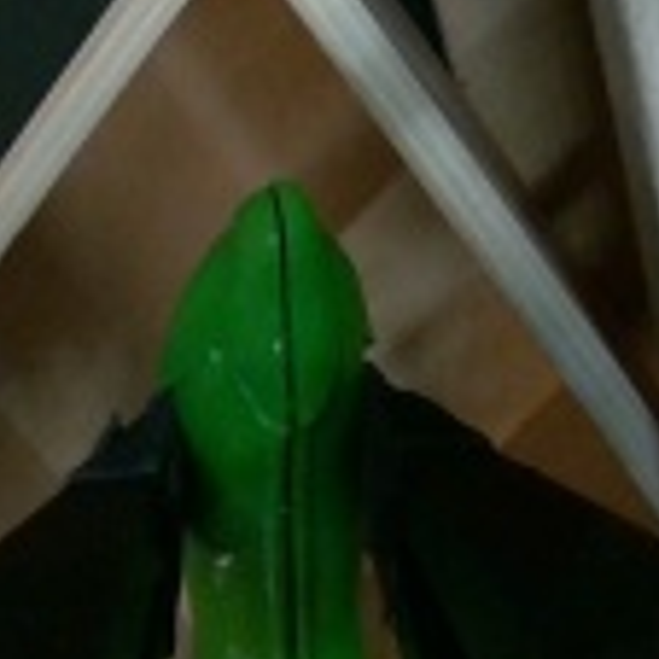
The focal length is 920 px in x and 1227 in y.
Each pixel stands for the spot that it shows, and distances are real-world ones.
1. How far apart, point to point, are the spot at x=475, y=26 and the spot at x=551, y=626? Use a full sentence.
The spot at x=475, y=26 and the spot at x=551, y=626 sit about 12.0 cm from each other.
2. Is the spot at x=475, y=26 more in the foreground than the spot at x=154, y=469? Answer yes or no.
no
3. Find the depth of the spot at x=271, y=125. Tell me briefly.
The spot at x=271, y=125 sits 18.4 cm from the camera.
